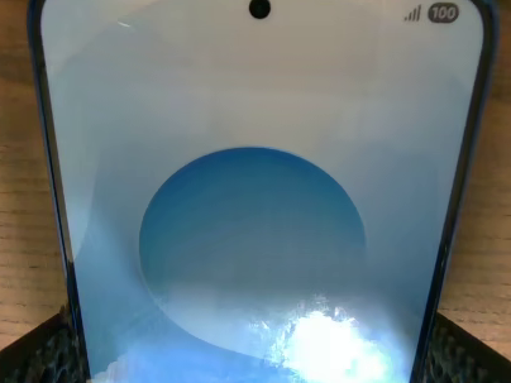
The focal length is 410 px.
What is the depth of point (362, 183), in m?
0.074
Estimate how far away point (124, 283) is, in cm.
8.2
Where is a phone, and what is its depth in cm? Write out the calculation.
Location: (262, 96)
Edges: (55, 194), (461, 194)
Size in pixels = 461 - 55 = 406 px
Physical size ≈ 7.5 cm
Depth = focal length · physical size / size in pixels = 410 · 7.5 / 406 = 7.6 cm
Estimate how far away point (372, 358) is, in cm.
8.8
